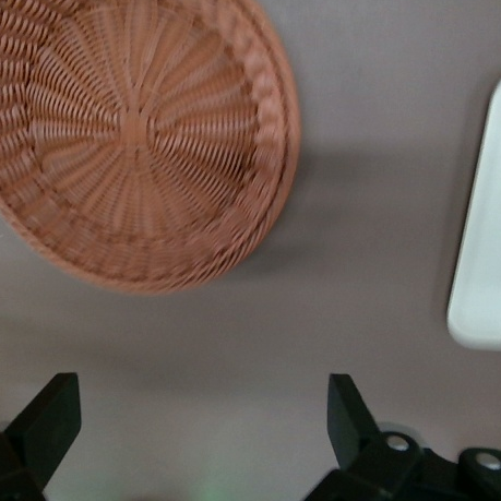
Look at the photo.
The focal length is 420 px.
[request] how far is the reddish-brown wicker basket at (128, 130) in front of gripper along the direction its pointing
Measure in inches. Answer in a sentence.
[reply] Depth-wise, along the approach, the reddish-brown wicker basket at (128, 130) lies in front of the fingers by 10.0 in.
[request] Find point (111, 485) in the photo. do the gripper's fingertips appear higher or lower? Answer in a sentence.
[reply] The gripper's fingertips are higher in the photo.
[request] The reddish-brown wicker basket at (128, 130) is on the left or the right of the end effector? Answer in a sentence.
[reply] To grasp the reddish-brown wicker basket at (128, 130), the jaws have to slide left.
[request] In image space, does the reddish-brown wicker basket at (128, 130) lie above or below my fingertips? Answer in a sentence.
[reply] In the shot, the reddish-brown wicker basket at (128, 130) is above the fingertips.
